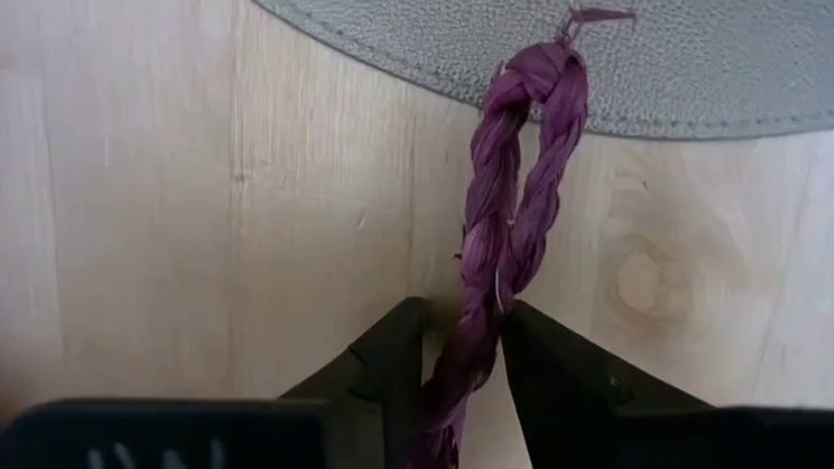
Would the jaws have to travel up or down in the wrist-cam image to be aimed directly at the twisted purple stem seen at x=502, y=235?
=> up
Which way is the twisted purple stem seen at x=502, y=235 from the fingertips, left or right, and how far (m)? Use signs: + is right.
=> +0.008
